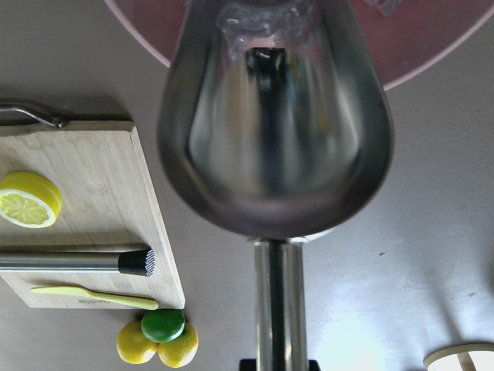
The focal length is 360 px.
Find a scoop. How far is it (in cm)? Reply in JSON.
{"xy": [275, 135], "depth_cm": 13.1}
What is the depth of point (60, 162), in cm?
33.8
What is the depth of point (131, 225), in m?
0.403
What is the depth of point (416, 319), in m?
0.587
